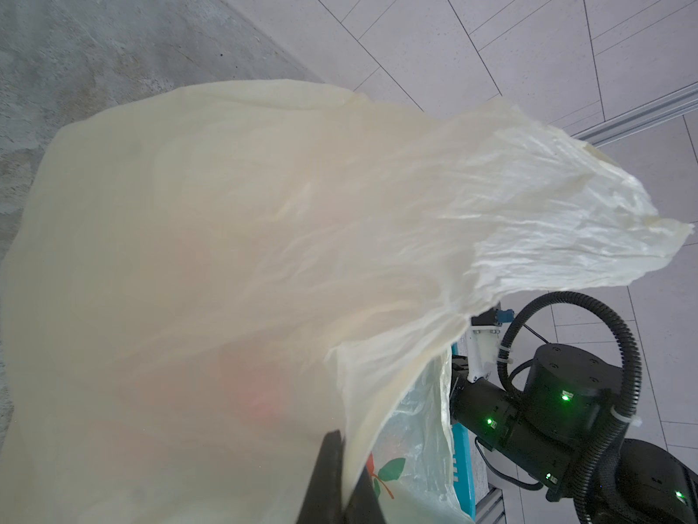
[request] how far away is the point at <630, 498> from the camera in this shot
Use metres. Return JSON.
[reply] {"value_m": 0.232}
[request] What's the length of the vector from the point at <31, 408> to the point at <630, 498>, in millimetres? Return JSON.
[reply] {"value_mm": 442}
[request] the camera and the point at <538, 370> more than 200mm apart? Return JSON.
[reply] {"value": true}
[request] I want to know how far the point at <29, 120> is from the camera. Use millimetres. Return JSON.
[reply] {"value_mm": 215}
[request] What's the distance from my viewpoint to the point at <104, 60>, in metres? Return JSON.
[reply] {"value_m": 0.261}
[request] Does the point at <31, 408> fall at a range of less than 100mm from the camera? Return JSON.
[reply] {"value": false}
